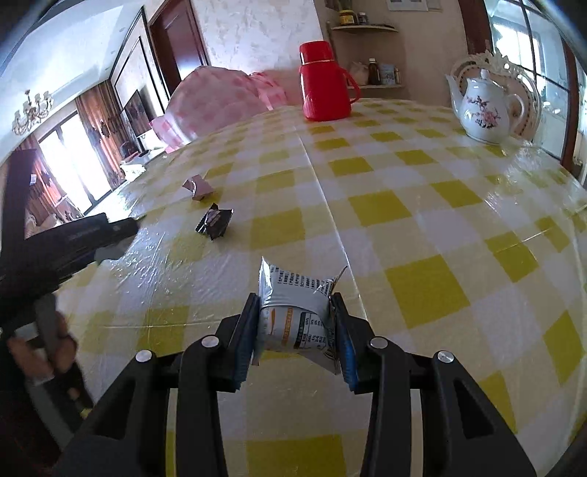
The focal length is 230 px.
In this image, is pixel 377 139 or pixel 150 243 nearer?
pixel 150 243

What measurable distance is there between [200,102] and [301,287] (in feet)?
4.135

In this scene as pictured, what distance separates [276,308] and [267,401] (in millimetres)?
71

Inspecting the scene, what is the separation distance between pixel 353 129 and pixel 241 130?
389 mm

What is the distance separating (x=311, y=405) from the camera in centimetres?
10.8

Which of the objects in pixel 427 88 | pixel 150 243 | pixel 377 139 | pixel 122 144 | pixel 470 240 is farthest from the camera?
pixel 122 144

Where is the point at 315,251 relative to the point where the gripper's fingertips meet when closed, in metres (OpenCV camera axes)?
(0.017, -0.029, 0.072)

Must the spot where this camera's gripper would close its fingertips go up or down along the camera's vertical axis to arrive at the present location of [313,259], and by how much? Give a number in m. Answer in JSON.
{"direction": "up", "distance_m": 0.022}

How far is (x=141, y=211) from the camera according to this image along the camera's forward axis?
0.366 meters

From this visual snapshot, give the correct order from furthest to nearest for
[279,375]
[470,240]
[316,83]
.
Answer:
1. [316,83]
2. [470,240]
3. [279,375]

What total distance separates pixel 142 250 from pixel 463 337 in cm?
36.8

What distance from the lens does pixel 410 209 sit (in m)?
0.216

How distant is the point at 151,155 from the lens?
8.696 ft

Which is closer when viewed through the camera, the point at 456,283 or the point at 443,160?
the point at 456,283

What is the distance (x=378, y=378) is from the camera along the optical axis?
0.060 meters

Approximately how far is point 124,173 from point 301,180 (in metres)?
4.937

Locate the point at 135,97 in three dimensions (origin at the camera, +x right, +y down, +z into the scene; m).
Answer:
(-2.404, -2.199, 2.207)

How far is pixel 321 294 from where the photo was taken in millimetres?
109

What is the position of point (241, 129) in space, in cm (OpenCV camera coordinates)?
(-17.6, -37.5, 66.3)

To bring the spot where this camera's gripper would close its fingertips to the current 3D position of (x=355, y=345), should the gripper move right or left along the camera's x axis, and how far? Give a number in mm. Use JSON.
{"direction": "right", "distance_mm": 21}

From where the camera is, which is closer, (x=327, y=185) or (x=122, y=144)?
(x=327, y=185)

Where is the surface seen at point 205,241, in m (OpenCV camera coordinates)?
(-0.103, -0.001, 0.245)

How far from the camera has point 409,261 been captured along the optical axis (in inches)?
6.71

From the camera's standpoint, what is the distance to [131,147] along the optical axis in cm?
349.7

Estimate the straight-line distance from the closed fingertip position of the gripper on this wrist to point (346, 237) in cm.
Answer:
9.9

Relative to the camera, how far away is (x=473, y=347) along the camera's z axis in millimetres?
104

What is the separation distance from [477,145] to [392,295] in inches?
16.40
